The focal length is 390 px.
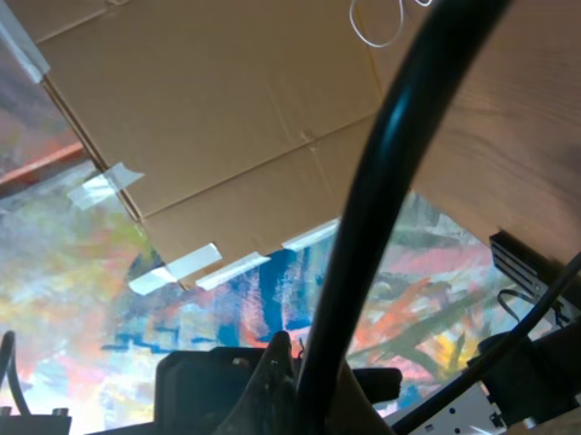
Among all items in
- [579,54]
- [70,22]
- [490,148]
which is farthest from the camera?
[70,22]

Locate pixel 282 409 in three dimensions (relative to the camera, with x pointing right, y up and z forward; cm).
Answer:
(-0.1, -3.1, 6.3)

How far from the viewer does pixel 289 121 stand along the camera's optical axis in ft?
2.735

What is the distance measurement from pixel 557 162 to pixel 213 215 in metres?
0.672

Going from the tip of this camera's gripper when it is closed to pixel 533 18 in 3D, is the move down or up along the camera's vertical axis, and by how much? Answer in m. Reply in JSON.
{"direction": "up", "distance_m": 0.217}

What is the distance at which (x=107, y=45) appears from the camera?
72.2cm

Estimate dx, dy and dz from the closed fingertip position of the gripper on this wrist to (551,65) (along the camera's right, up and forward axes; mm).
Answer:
(241, 175, 263)

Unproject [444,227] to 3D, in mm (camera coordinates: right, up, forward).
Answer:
(401, -27, 1018)

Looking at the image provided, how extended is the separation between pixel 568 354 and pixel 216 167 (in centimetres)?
68.2

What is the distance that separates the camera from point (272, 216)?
92.1cm

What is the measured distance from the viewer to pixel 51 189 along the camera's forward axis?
81.8 cm

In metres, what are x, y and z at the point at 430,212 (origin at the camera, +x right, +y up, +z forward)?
(0.354, 0.014, 0.992)

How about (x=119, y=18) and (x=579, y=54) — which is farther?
(x=119, y=18)

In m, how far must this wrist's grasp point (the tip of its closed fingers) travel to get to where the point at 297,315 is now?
0.995

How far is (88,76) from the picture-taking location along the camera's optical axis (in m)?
0.739

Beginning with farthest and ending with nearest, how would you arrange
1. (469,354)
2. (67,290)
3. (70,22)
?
(469,354) > (67,290) > (70,22)

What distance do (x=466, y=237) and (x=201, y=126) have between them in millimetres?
734

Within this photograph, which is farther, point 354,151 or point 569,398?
point 354,151

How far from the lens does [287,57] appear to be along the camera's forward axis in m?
0.778

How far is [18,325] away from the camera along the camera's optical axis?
0.936 meters

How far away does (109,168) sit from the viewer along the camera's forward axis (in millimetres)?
817

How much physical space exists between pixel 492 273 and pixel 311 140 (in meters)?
0.668

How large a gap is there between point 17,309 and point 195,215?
48.4cm

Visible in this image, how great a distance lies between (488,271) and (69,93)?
111.4 centimetres

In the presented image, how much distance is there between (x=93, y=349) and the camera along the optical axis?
99.7 cm

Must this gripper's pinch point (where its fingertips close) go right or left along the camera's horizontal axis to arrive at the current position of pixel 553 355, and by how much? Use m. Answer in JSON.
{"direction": "right", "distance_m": 0.276}
